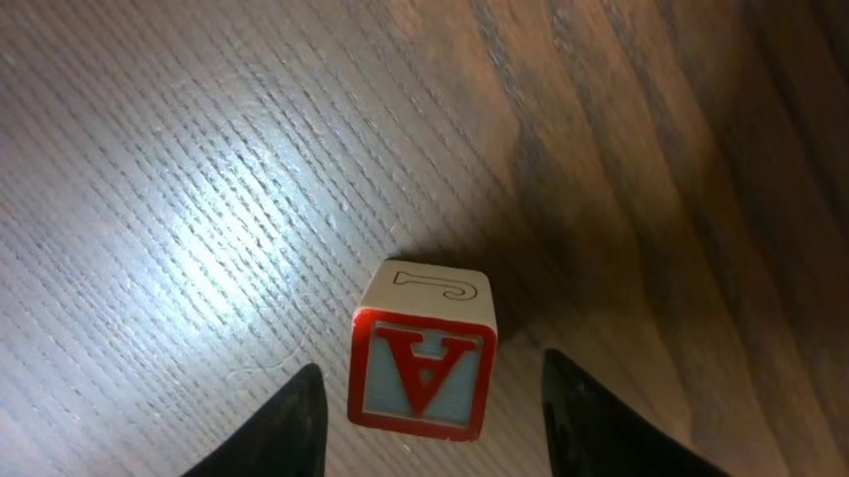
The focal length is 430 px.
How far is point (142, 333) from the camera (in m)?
0.128
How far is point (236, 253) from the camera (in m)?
0.118
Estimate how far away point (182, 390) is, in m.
0.132
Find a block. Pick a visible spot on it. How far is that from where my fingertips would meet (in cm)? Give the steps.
Where the fingertips would meet: at (419, 394), depth ≈ 9.5 cm
Block: at (426, 331), depth ≈ 8.7 cm
Forward = object depth - fingertip depth = 8.7 - 9.5 = -0.8 cm
Right of the fingertips ≈ 0.1 cm
Down from the fingertips ≈ -1.6 cm
Straight-line distance = √(forward² + right² + down²) = √((-0.8)² + 0.1² + (-1.6)²) = 1.8 cm
